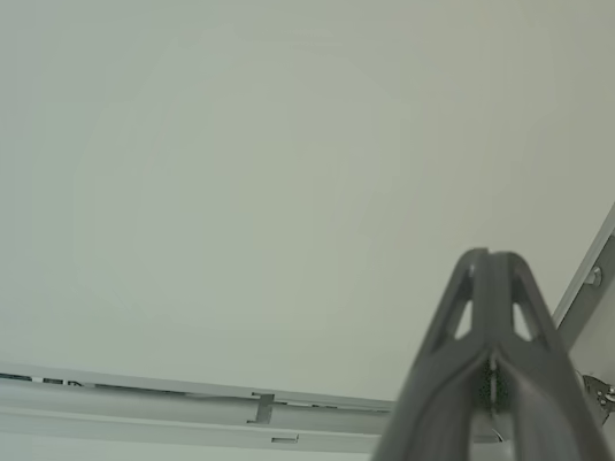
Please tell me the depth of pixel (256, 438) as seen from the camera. About 84.7 centimeters.
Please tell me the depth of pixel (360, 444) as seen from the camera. About 85.4 centimeters.
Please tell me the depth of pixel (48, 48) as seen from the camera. About 65.3 centimeters.
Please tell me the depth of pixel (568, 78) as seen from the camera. About 61.0 centimeters.
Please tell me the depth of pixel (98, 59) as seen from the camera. About 65.6 centimeters.
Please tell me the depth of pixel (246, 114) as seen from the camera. About 68.0 centimeters.
